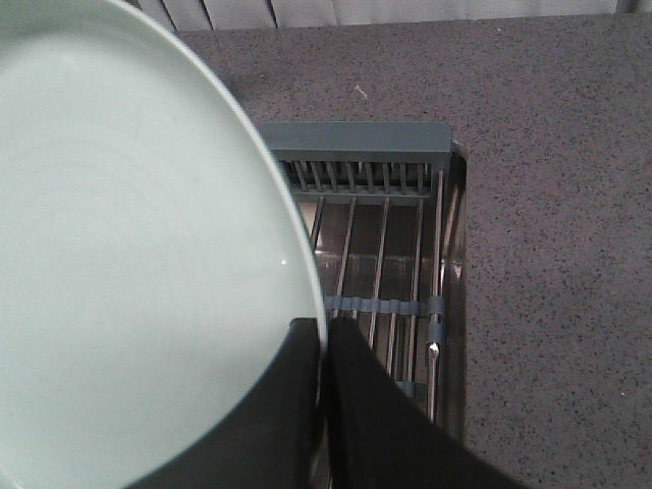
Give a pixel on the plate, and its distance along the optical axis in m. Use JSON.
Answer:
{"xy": [132, 264], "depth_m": 0.148}

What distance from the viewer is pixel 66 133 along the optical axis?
0.15 metres

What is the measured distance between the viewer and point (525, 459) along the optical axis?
306 millimetres

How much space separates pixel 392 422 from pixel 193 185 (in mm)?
89

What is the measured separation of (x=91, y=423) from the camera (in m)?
0.16

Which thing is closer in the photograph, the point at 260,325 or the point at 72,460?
the point at 260,325

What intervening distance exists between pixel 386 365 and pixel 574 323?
0.493 feet

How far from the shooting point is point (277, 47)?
574 millimetres

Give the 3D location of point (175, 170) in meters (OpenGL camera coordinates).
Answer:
(-0.042, 0.016, -0.141)

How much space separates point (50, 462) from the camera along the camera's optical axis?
164mm

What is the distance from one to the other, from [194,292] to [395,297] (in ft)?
1.11

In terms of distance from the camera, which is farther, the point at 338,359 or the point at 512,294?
the point at 512,294

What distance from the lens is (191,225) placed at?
0.464 feet

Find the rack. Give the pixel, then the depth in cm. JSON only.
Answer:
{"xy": [383, 245], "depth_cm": 49.2}

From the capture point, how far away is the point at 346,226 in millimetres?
516

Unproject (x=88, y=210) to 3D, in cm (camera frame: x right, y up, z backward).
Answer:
(-7.1, 0.6, -15.0)

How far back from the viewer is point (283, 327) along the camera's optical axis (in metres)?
0.14

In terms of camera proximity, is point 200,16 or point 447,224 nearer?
point 447,224

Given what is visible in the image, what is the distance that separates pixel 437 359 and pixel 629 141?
247mm
